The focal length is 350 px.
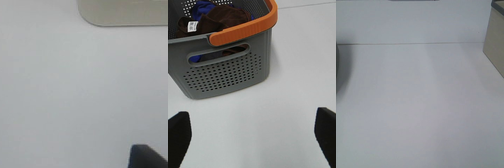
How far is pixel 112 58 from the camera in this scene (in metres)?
0.442

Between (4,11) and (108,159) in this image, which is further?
(4,11)

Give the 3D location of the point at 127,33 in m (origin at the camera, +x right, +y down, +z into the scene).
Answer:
(0.056, -0.066, 0.469)

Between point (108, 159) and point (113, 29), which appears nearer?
point (108, 159)

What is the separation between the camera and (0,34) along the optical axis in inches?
17.46

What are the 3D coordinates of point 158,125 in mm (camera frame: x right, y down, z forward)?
(80, 45, 395)

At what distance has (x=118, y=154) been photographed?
14.57 inches

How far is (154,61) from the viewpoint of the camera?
1.467 ft

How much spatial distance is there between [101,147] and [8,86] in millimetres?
125

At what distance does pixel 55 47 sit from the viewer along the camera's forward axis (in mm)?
441

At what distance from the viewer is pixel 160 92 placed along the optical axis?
42.1 cm

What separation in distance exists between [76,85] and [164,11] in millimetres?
145

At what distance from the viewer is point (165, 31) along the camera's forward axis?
1.569ft

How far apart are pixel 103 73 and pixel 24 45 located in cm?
10.4

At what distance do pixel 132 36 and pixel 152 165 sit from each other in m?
0.376

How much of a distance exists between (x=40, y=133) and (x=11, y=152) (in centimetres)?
3.7

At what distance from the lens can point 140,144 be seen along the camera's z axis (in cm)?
38.0

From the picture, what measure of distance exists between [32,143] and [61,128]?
3.5cm

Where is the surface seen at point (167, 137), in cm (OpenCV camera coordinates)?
(8.7, 5.7, 38.8)

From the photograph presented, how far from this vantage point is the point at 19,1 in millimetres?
481
